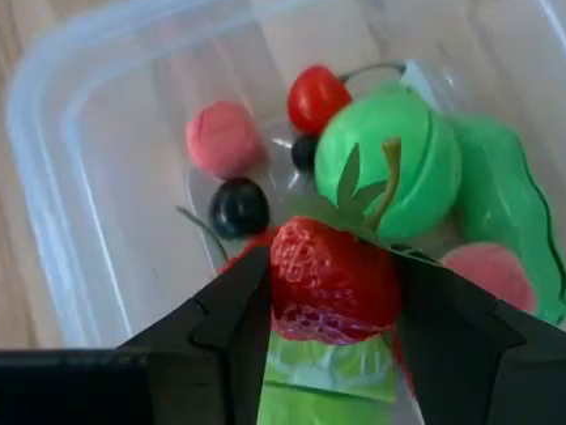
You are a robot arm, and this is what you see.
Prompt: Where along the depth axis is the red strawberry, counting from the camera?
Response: The distance from the camera to the red strawberry is 0.085 meters.

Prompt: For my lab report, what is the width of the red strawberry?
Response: A grasp on the red strawberry requires a jaw opening of about 0.027 meters.

